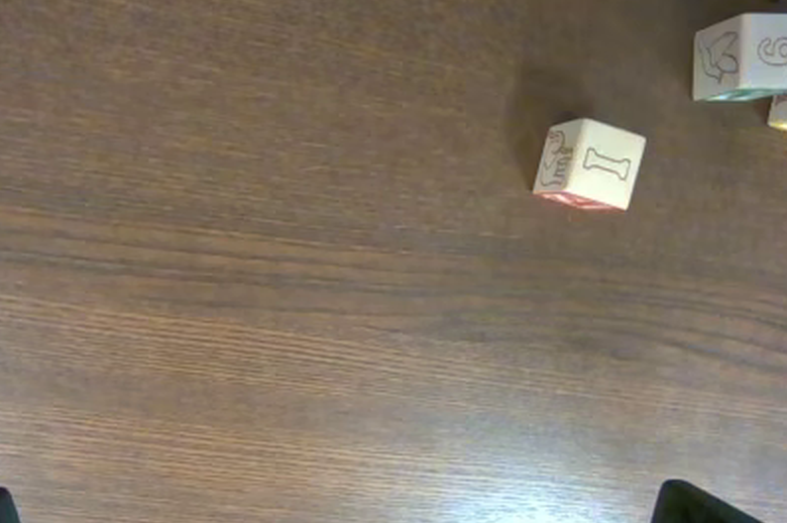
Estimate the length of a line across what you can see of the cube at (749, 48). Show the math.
Actual size ≈ 3.4 cm
Edge pixels: (749, 14), (749, 100)
Apparent size = 100 − 14 = 86 px
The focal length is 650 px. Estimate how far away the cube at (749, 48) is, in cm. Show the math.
Distance from the camera = focal length × actual size ÷ apparent size = 650 × 3.4 ÷ 86 = 25.7 cm
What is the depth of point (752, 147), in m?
0.305
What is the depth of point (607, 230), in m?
0.297
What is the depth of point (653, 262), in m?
0.303
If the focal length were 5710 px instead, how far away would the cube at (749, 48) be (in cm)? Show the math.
Distance from the camera = focal length × actual size ÷ apparent size = 5710 × 3.4 ÷ 86 = 225.7 cm
